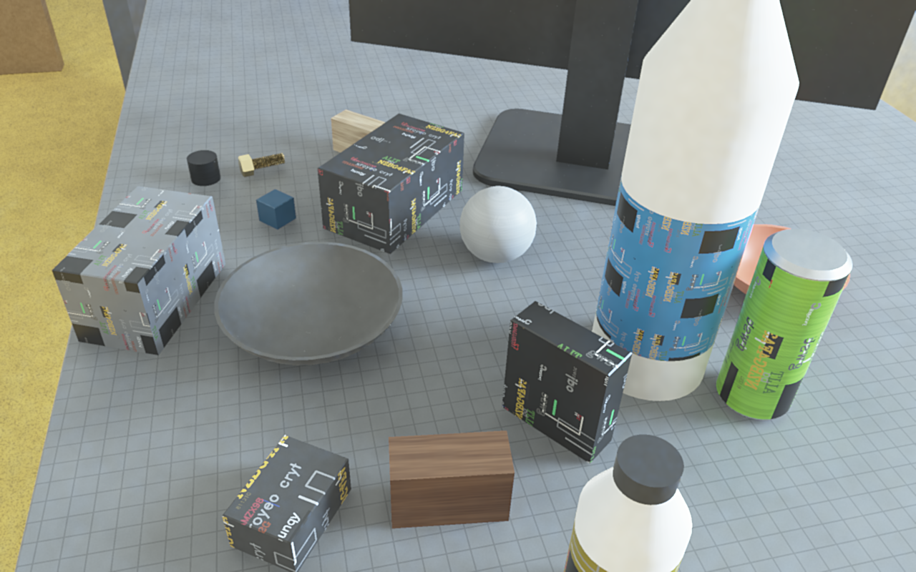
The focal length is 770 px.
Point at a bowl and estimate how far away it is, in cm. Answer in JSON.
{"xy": [308, 302], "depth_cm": 62.5}
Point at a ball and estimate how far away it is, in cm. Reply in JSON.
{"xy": [497, 224], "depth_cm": 63.7}
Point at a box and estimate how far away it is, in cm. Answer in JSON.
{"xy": [391, 181], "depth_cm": 65.9}
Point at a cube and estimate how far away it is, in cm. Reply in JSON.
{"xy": [276, 209], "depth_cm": 69.9}
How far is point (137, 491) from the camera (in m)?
0.483
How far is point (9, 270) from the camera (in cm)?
204.3
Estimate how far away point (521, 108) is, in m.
0.929
